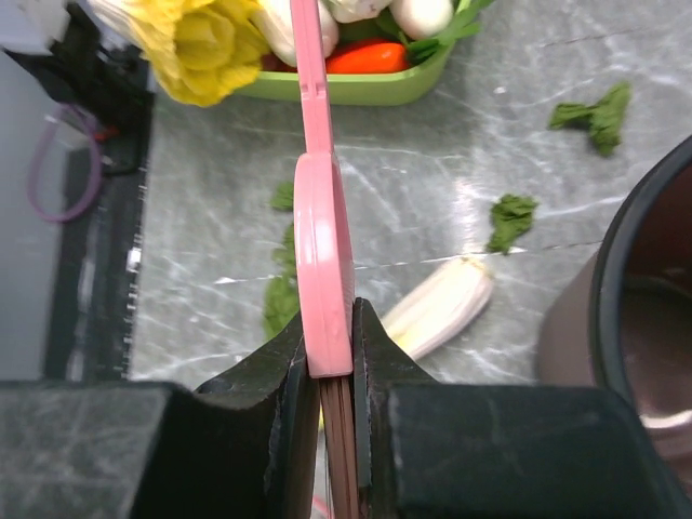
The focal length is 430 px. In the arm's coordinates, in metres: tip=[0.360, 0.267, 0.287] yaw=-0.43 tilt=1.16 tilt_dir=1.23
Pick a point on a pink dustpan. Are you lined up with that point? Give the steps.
Pink dustpan: at (322, 238)
Going straight down, the gripper lands at: (338, 309)
Error right in the image: about 0.009 m (measured in the arm's xy plane; from this camera angle, the point appears left of the landing spot)
Error up in the image: about 0.010 m
Image right, in the arm's axes = (cos(yaw), sin(yaw)) = (cos(-0.43), sin(-0.43)) = (0.909, -0.417)
Image up, in the arm's axes = (-sin(yaw), cos(yaw)) = (0.417, 0.909)
Move = error right * image right + error up * image up = 0.009 * (0.909, -0.417) + 0.010 * (0.417, 0.909) = (0.012, 0.005) m
Target = tip + move = (0.360, 0.267) + (0.012, 0.005) = (0.372, 0.272) m
Length of the move = sqrt(0.012^2 + 0.005^2) = 0.013 m
Lined up (within 0.02 m)? 0.013 < 0.02, so yes
